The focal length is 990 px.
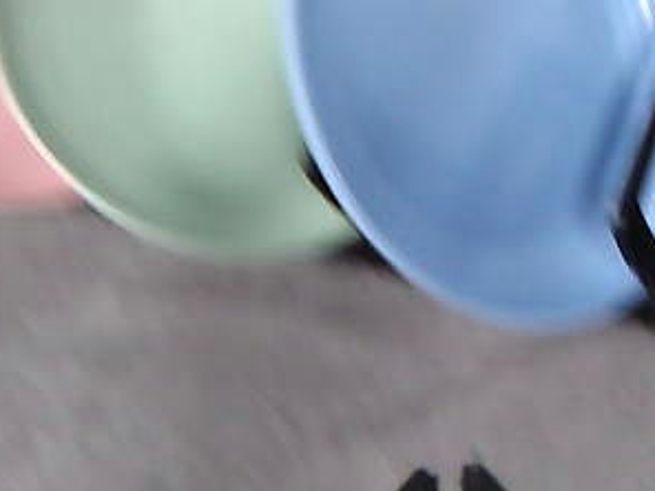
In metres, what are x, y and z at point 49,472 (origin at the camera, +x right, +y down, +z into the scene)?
(-0.120, 0.099, 0.451)

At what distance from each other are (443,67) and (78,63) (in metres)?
0.142

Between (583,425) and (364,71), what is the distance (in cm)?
15.4

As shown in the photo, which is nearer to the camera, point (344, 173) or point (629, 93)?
point (344, 173)

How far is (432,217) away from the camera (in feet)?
1.124

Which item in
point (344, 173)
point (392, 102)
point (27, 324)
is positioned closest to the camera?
point (344, 173)

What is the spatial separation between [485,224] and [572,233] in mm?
36

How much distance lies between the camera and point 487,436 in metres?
0.378

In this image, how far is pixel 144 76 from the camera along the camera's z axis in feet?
1.357

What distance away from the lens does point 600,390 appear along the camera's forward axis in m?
0.369

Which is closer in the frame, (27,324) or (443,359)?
(443,359)

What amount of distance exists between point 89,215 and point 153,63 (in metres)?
0.132

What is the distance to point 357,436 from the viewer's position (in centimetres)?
39.8

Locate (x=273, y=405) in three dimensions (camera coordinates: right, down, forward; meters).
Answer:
(-0.022, 0.067, 0.421)

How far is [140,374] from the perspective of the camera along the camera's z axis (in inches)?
18.01

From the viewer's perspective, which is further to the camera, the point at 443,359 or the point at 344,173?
the point at 443,359

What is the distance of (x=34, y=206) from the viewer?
543mm

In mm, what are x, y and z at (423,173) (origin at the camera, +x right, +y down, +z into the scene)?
(33, -25, 345)

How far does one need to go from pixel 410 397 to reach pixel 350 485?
42mm

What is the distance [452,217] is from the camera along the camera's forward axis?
13.70 inches

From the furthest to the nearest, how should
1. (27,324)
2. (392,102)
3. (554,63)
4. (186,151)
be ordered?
(27,324) > (186,151) > (554,63) > (392,102)

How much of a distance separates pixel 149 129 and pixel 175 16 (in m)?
0.052

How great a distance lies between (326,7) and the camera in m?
0.323
